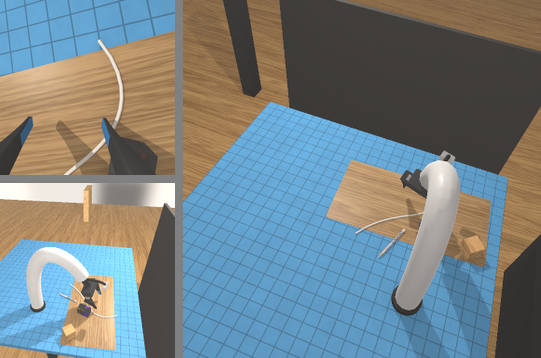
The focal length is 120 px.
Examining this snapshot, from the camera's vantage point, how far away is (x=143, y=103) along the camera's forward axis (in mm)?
199

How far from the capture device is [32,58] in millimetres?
220

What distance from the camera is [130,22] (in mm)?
209

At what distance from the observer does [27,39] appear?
22.3cm

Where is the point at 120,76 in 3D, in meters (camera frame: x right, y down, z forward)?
(0.051, -0.017, 0.200)

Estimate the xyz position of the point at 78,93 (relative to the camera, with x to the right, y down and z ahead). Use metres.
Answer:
(-0.015, 0.010, 0.209)

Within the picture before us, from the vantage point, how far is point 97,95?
20.6 cm

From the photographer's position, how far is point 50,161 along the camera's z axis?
206mm

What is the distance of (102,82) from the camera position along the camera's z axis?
206 millimetres

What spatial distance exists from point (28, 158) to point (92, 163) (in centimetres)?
11.2

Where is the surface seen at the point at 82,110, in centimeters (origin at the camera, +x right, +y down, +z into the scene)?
(-0.9, 3.9, 20.7)

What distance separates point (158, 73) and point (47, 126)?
20.0cm

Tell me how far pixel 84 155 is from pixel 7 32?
26.7 cm

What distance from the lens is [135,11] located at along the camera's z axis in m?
0.209

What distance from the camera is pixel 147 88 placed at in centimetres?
20.0

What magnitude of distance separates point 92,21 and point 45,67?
0.115 meters
